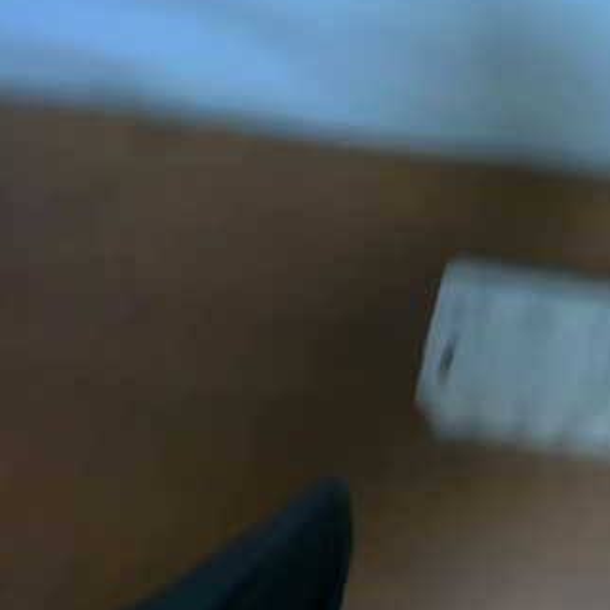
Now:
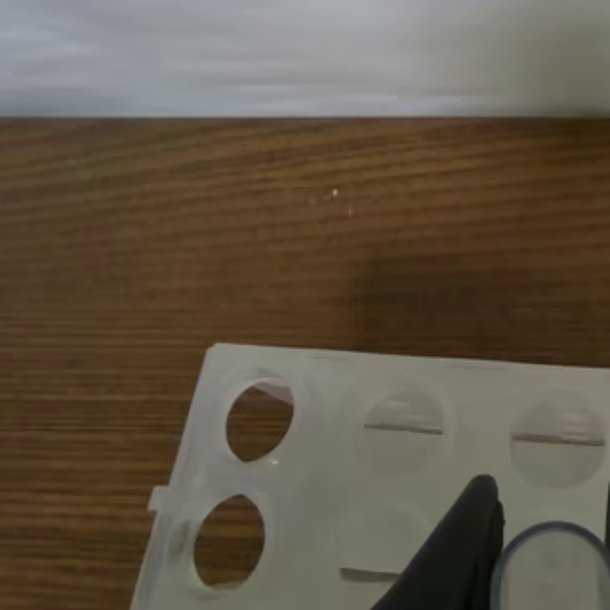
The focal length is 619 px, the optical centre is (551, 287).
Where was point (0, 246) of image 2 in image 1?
[211, 197]
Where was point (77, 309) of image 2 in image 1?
[268, 245]
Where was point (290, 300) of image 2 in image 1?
[414, 254]
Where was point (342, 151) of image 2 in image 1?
[449, 161]
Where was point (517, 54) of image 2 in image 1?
[578, 117]
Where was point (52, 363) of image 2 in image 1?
[253, 278]
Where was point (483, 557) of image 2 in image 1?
on the gripper
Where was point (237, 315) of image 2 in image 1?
[378, 260]
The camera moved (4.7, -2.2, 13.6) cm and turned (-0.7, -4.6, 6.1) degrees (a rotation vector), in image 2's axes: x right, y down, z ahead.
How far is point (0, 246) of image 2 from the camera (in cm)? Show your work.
Match in image 1: (211, 197)
Lens distortion: too large to triangulate
Depth by eye ≈ 25.4 cm
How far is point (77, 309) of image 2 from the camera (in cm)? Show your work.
Match in image 1: (268, 245)
Lens distortion: small
Corrected for the turn = (268, 245) rotated by (0.7, 4.6, -6.1) degrees = (323, 266)
Shift in x = 323 - 77 = 246 px
Pixels from centre = 323 - 551 = -228 px
Depth = (focal length · move right - pixels from centre · move ahead) / shift = (619 · 4.7 - (-228) · 13.6) / 246 = (2909.3 - (-3100.8)) / 246 = 6010.1 / 246 = 24.4 cm
